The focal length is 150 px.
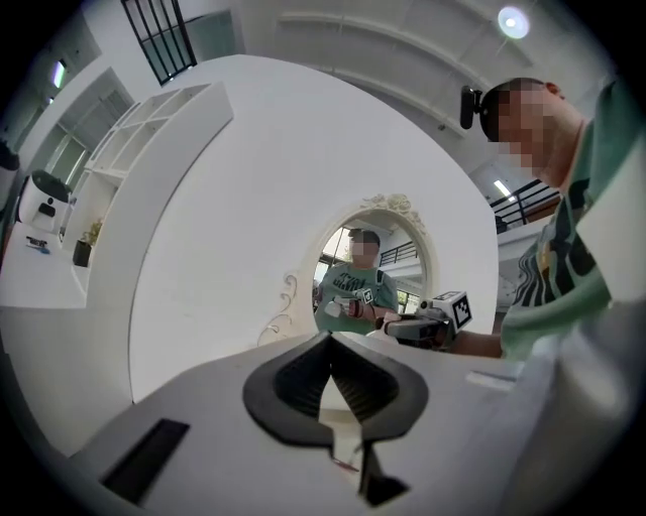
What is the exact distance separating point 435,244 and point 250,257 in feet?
2.54

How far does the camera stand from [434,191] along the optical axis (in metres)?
0.67

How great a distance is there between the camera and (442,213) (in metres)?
0.65

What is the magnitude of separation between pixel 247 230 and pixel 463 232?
41.14 inches

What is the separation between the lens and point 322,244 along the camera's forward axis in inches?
19.96

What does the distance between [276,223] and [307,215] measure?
12.1cm

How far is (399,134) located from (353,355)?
1.14 metres

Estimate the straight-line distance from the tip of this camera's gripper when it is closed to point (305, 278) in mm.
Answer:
376

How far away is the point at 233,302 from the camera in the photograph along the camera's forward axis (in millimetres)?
481

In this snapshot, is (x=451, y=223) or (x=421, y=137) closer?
(x=451, y=223)

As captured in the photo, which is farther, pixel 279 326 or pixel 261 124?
pixel 261 124

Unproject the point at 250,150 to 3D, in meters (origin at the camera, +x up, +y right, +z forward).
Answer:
(0.507, -0.349, 0.599)

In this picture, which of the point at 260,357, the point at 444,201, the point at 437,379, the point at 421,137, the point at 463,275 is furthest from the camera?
the point at 421,137

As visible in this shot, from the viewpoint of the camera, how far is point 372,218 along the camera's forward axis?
0.59 metres

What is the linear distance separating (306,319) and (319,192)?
475 mm

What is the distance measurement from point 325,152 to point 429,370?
0.79m

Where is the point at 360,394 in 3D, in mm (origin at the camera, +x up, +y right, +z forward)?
(-82, 22, 71)

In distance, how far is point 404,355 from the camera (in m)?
0.07

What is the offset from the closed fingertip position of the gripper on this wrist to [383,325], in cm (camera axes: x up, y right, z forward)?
(-7.2, 10.0, 14.6)

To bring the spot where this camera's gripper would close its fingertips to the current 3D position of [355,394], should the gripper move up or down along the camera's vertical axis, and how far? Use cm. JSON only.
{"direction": "down", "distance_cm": 3.3}

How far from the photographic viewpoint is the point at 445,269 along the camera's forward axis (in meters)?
0.58

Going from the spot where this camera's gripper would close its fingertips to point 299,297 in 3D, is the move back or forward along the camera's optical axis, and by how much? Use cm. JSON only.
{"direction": "forward", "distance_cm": 35.8}

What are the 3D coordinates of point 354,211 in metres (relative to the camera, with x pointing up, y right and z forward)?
(0.169, 0.113, 0.542)

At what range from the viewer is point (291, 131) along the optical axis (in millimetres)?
642

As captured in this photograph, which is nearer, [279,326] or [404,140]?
[279,326]

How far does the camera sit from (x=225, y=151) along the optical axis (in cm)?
58.6

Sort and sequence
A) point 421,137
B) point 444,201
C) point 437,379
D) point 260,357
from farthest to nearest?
point 421,137, point 444,201, point 260,357, point 437,379
